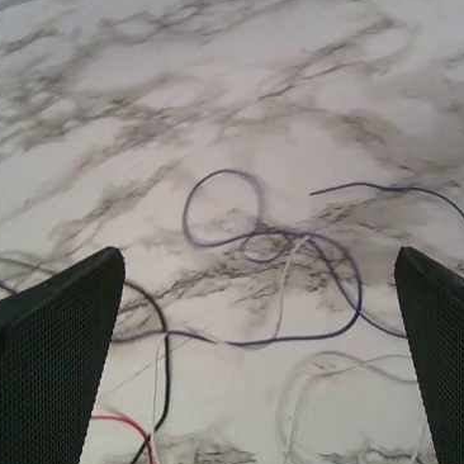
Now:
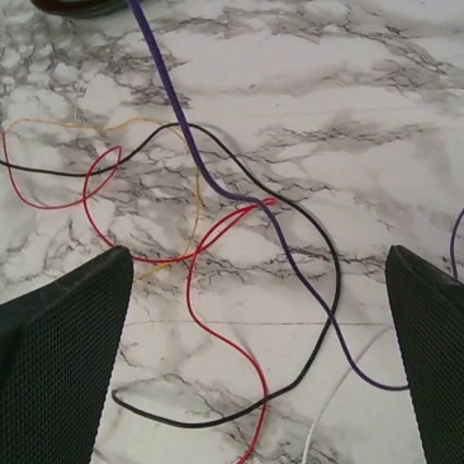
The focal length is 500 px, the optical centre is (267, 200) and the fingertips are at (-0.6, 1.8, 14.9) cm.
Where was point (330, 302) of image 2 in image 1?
[162, 335]
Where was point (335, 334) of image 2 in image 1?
[176, 357]
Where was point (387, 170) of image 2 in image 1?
[158, 210]
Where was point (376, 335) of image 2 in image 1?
[207, 339]
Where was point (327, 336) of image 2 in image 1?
[171, 363]
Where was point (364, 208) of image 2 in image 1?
[155, 249]
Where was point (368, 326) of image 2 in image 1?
[197, 336]
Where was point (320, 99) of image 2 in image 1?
[85, 183]
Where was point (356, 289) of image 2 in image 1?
[177, 313]
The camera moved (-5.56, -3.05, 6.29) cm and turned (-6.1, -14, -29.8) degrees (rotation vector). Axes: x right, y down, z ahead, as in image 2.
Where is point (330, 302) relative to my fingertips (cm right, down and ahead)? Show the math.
Same point in image 1: (162, 335)
Lens distortion: small
Corrected for the turn = (162, 335) rotated by (6.1, 14, 29.8) degrees = (244, 242)
Disparity in x = 244 - 330 = -86 px
Pixels from centre = 244 - 267 = -23 px
Depth = (focal length * move right - pixels from centre * move ahead) / disparity = (500 * (-5.56) - (-23) * 6.29) / (-86) = (-2780 - (-144.67)) / (-86) = -2635.33 / (-86) = 30.6 cm
Right of the camera = (x - centre x) * depth / focal length = (330 - 267) * 30.6 / 500 = 3.9 cm
Down from the camera = (y - centre y) * depth / focal length = (302 - 200) * 30.6 / 500 = 6.2 cm
Offset = (right, down, depth) - fingertips = (3.9, 6.2, 30.6) - (-0.6, 1.8, 14.9) = (4.5, 4.4, 15.7) cm
Would the fingertips close on that exact spot? no
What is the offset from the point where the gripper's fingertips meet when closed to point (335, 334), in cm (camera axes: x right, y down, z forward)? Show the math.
Same point in image 1: (176, 357)
Lens distortion: small
Corrected for the turn = (176, 357) rotated by (6.1, 14, 29.8) degrees = (245, 267)
Disparity in x = 245 - 335 = -90 px
Pixels from centre = 245 - 267 = -22 px
Depth = (focal length * move right - pixels from centre * move ahead) / disparity = (500 * (-5.56) - (-22) * 6.29) / (-90) = (-2780 - (-138.38)) / (-90) = -2641.62 / (-90) = 29.4 cm
Right of the camera = (x - centre x) * depth / focal length = (335 - 267) * 29.4 / 500 = 4.0 cm
Down from the camera = (y - centre y) * depth / focal length = (334 - 200) * 29.4 / 500 = 7.9 cm
Offset = (right, down, depth) - fingertips = (4.0, 7.9, 29.4) - (-0.6, 1.8, 14.9) = (4.6, 6.1, 14.5) cm
Would the fingertips close on that exact spot? no
